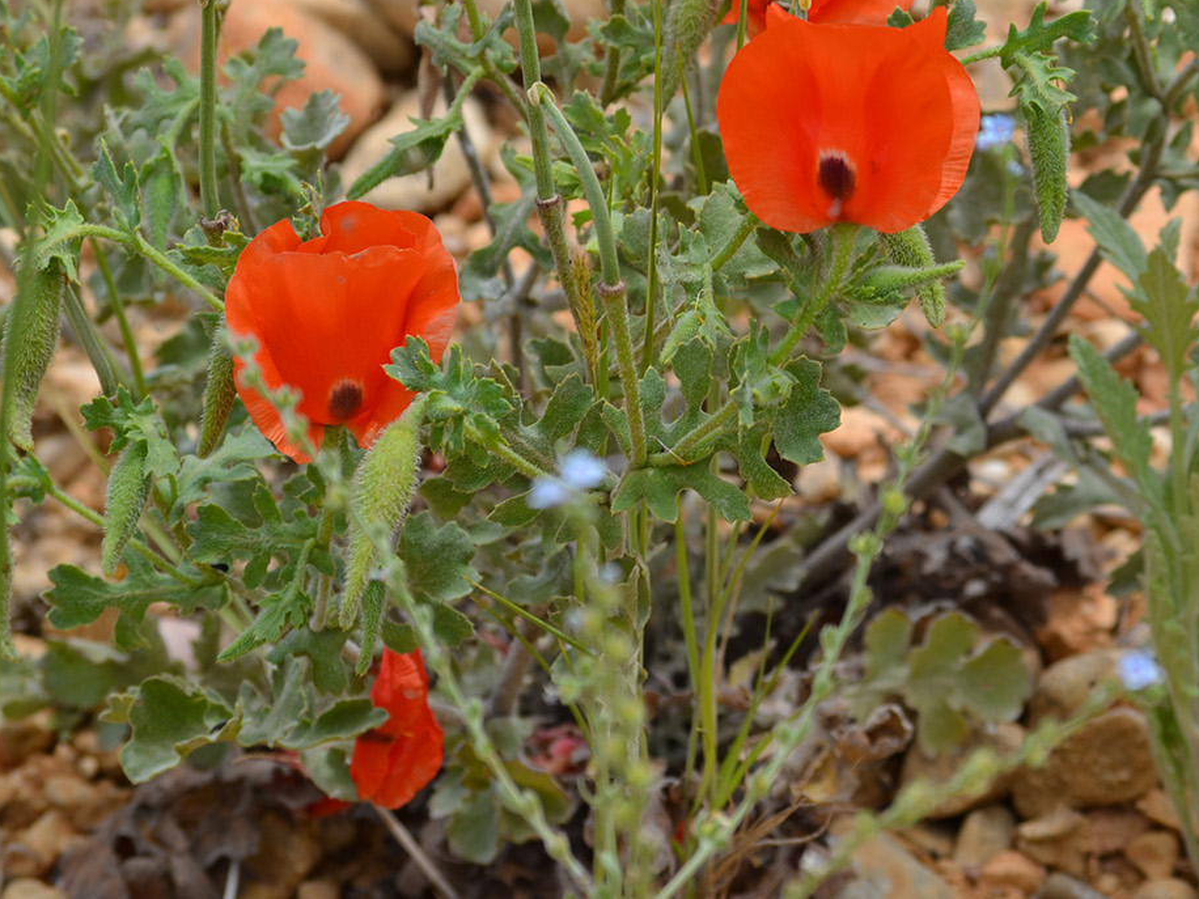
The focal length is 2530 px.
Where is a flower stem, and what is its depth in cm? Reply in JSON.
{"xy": [784, 348], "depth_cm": 43.1}
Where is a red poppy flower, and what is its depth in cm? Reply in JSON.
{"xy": [340, 317], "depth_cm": 42.6}
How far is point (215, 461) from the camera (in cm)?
46.7
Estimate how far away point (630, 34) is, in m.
0.505
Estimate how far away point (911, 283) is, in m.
0.434
